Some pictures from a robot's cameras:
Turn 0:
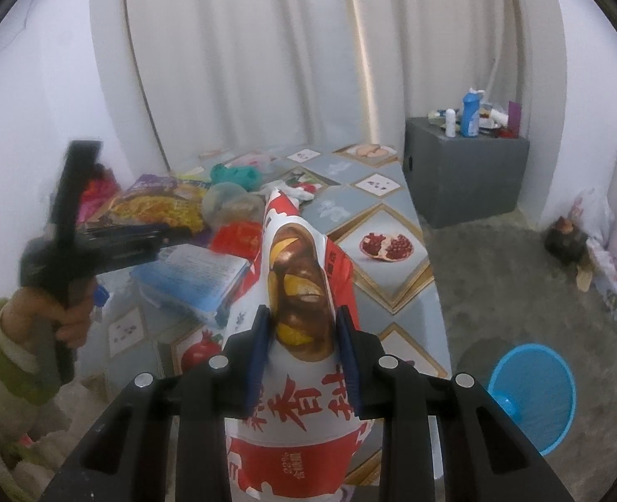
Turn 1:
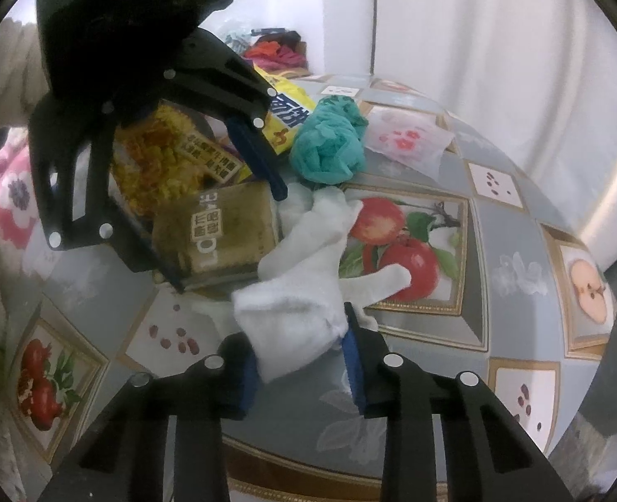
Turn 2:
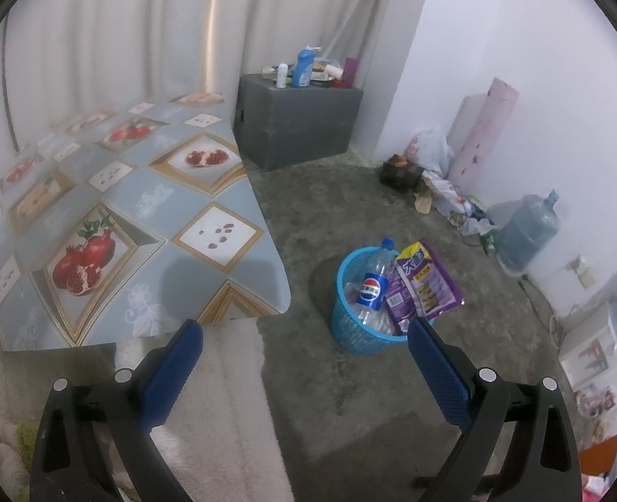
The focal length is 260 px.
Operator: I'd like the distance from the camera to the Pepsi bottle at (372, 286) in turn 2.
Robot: 549 mm.
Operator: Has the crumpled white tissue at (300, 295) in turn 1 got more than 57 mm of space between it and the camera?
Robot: Yes.
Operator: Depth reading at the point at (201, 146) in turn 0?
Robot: 1252 mm.
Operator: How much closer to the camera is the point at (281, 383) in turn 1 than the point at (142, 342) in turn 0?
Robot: 152 mm.
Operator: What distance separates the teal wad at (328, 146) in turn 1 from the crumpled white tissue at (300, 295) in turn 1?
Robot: 103 mm.
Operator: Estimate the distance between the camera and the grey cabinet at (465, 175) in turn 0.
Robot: 847 mm.
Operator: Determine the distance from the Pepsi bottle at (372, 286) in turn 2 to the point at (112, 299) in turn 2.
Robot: 499 mm.
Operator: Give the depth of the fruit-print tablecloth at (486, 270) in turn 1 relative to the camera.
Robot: 127 mm.
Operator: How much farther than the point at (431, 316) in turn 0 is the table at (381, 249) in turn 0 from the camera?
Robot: 79 mm.
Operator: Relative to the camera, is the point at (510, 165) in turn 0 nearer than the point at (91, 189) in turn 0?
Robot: Yes.
